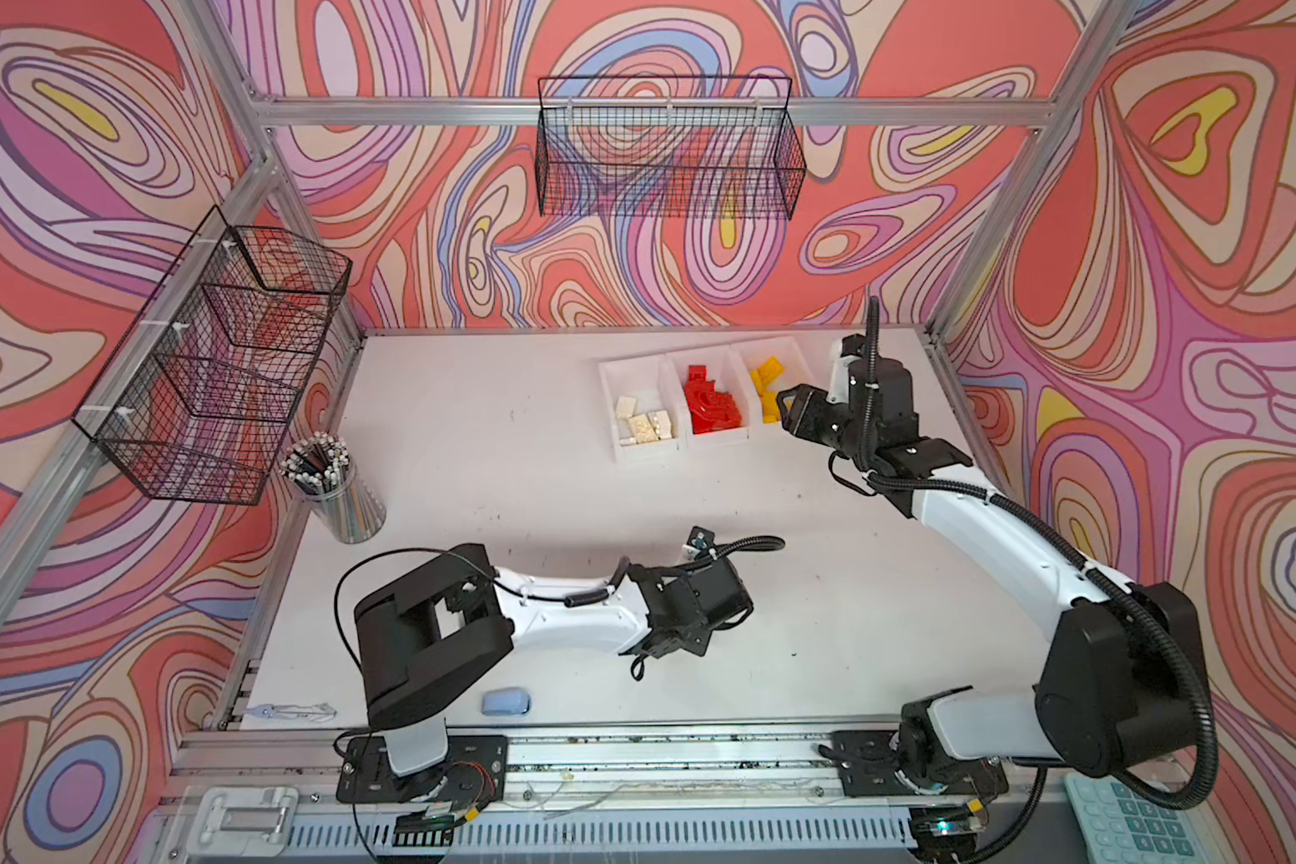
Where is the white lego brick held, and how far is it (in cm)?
(643, 431), 106.4 cm
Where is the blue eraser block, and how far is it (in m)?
(494, 703), 0.783 m
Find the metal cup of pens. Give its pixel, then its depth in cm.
(319, 467), 85.2 cm
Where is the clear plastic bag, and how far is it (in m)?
(318, 712), 0.783 m
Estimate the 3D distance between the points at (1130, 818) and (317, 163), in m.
1.420
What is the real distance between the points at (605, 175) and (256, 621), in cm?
88.8
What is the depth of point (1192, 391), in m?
0.716
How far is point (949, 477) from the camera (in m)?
0.591
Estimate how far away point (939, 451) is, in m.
0.629
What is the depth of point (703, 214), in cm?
110.5
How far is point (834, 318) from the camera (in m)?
1.291
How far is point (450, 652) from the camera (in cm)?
44.0
